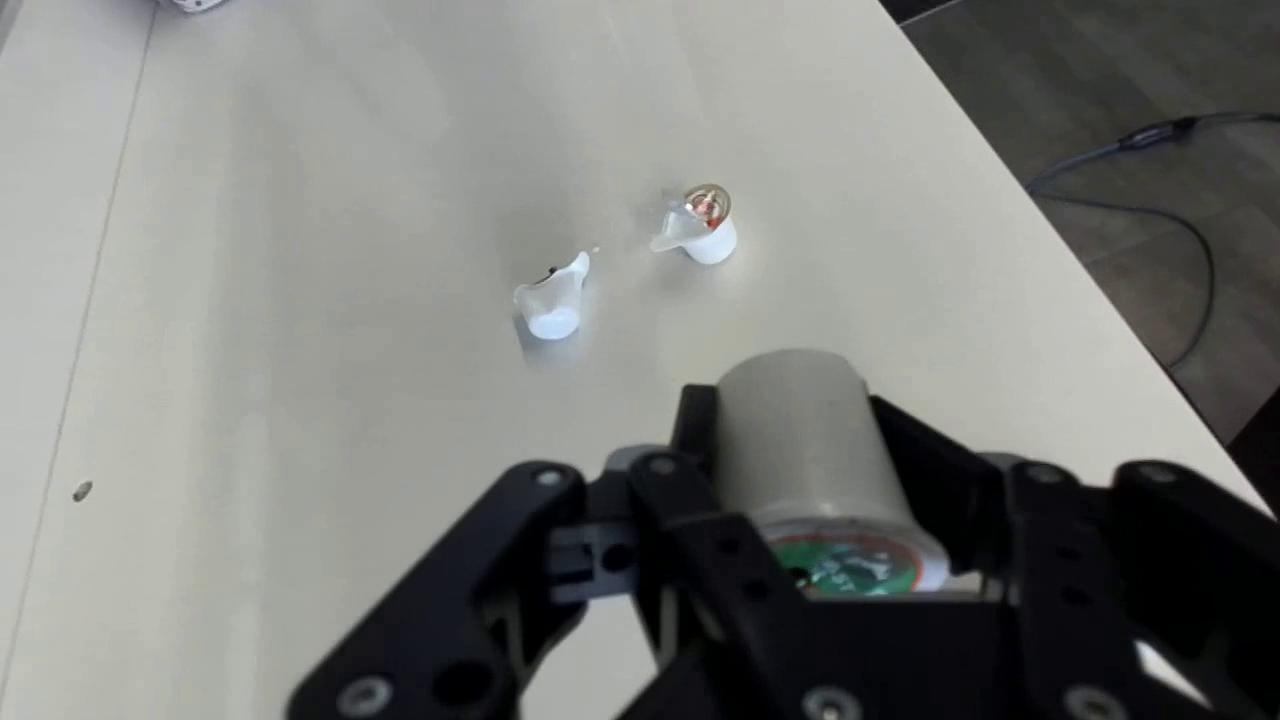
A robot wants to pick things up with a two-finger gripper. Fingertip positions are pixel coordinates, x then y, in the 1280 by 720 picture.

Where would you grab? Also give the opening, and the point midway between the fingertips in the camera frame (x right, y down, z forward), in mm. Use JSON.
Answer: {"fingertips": [[646, 224], [766, 257]], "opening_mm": 73, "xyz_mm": [30, -64, 382]}

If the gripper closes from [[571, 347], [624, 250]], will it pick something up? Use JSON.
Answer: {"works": false, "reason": "slips"}

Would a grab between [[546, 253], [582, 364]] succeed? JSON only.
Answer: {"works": true}

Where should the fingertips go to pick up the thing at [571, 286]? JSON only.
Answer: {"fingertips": [[517, 339], [616, 266]]}

